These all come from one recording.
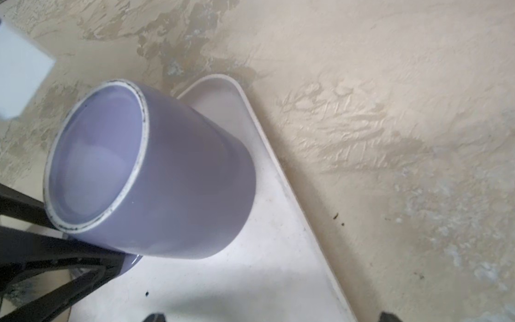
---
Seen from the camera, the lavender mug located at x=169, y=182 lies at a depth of 5.8 inches.
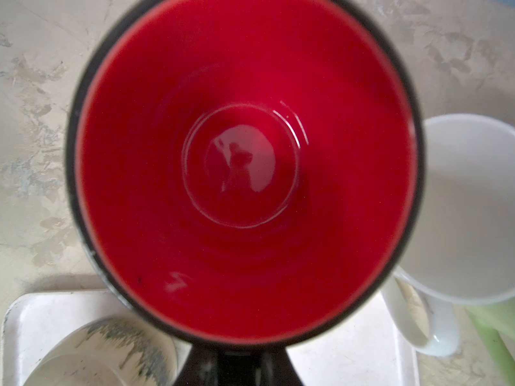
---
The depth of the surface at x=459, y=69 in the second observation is 8.6 inches.
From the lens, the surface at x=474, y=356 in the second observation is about 8.0 inches away.
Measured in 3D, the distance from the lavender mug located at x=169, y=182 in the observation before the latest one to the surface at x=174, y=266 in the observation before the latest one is 3.7 inches.
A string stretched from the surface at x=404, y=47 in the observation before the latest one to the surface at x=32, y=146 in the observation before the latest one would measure 15.7 inches.
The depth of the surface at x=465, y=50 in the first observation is 6.7 inches.
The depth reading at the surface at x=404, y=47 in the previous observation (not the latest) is 7.4 inches.
